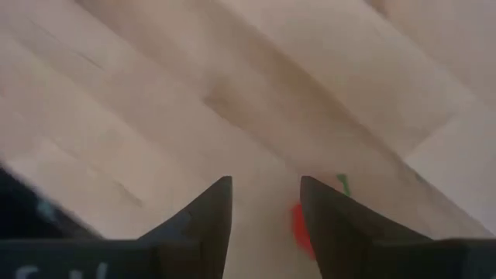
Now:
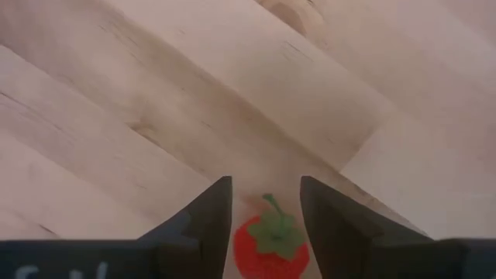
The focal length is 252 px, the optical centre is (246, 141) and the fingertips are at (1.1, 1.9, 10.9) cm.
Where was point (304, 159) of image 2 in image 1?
[367, 143]
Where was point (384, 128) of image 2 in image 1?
[457, 120]
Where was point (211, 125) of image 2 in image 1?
[278, 103]
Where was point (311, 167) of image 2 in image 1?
[374, 152]
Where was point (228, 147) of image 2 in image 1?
[292, 126]
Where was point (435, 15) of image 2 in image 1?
out of view
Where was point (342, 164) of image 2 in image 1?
[407, 152]
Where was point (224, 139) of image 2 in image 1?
[289, 117]
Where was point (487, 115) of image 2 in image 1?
out of view
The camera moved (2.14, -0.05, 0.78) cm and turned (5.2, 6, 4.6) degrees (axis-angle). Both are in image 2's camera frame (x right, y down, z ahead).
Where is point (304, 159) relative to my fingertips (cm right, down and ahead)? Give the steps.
Same point in image 1: (367, 143)
Lens distortion: small
Corrected for the turn = (367, 143) rotated by (-5.2, -6, -4.6) degrees = (337, 157)
Parallax in x = 337 - 304 = 33 px
Pixels from centre = 337 - 246 = 91 px
Depth = (focal length * move right - pixels from centre * move ahead) / parallax = (252 * 2.14 - 91 * 0.78) / 33 = (539.28 - 70.98) / 33 = 468.3 / 33 = 14.2 cm
Right of the camera = (x - centre x) * depth / focal length = (304 - 246) * 14.2 / 252 = 3.3 cm
Down from the camera = (y - centre y) * depth / focal length = (159 - 141) * 14.2 / 252 = 1.0 cm
From the fingertips = (right, down, depth) - fingertips = (3.3, 1.0, 14.2) - (1.1, 1.9, 10.9) = (2.2, -0.9, 3.3) cm
Would closing now pinch that exact spot? no
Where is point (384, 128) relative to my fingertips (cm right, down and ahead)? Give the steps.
Same point in image 1: (457, 120)
Lens distortion: small
Corrected for the turn = (457, 120) rotated by (-5.2, -6, -4.6) degrees = (413, 129)
Parallax in x = 413 - 384 = 29 px
Pixels from centre = 413 - 246 = 167 px
Depth = (focal length * move right - pixels from centre * move ahead) / parallax = (252 * 2.14 - 167 * 0.78) / 29 = (539.28 - 130.26) / 29 = 409.02 / 29 = 14.1 cm
Right of the camera = (x - centre x) * depth / focal length = (384 - 246) * 14.1 / 252 = 7.7 cm
Down from the camera = (y - centre y) * depth / focal length = (128 - 141) * 14.1 / 252 = -0.7 cm
From the fingertips = (right, down, depth) - fingertips = (7.7, -0.7, 14.1) - (1.1, 1.9, 10.9) = (6.6, -2.6, 3.2) cm
Would closing now pinch that exact spot? no
